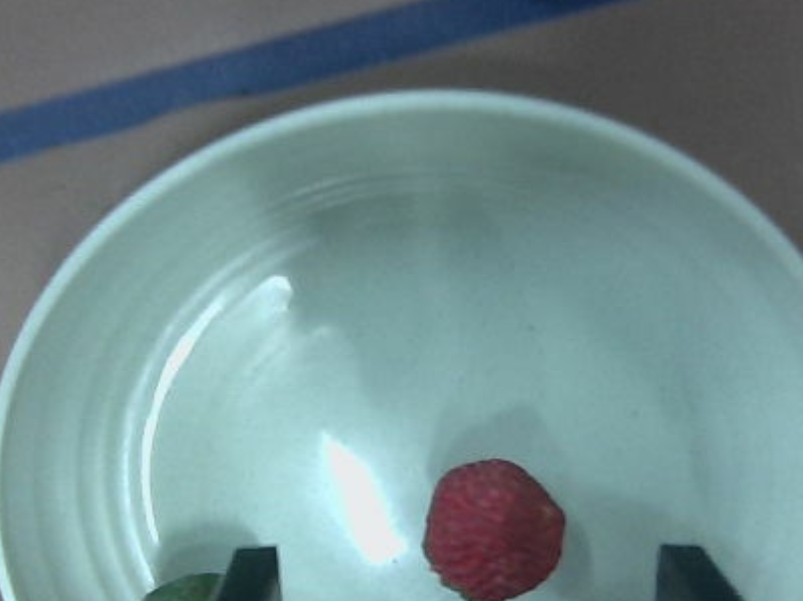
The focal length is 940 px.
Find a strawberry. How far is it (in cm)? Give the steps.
Location: (495, 529)
Opposite edges: (438, 480), (540, 582)
Apparent span = √((540 - 438)² + (582 - 480)²) = 144 px
True span ≈ 3.4 cm
Distance from the camera = focal length · true span / apparent span = 940 · 3.4 / 144 = 22.2 cm
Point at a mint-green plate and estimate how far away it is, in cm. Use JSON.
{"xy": [379, 291], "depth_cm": 20.4}
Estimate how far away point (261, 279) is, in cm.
20.1
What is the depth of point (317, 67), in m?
0.192
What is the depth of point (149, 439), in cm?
21.7
